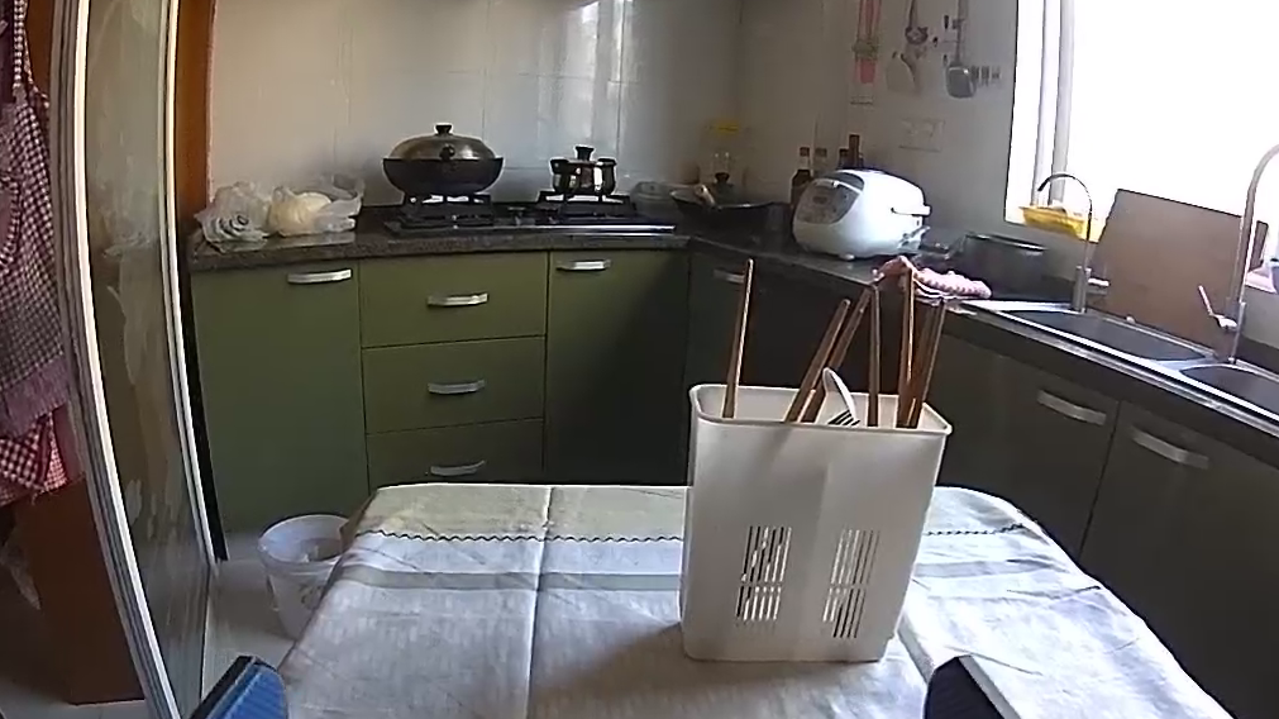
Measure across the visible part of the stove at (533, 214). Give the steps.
Actual span ≈ 73.7 cm
Edge pixels: (383, 214), (647, 214)
Span in the image = 647 - 383 = 264 px
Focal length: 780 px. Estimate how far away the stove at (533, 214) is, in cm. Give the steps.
Depth = focal length · actual span / span in the image = 780 · 73.7 / 264 = 217.8 cm
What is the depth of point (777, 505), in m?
0.415
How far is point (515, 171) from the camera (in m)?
2.268
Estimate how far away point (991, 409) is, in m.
1.164
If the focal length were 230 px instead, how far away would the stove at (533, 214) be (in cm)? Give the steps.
Depth = focal length · actual span / span in the image = 230 · 73.7 / 264 = 64.2 cm
